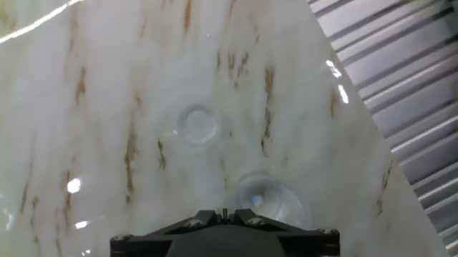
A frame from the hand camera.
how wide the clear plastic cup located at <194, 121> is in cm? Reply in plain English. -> Roughly 7.5 centimetres.
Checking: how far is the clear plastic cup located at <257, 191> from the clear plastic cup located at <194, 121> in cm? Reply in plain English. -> Straight line: 12.5 centimetres.
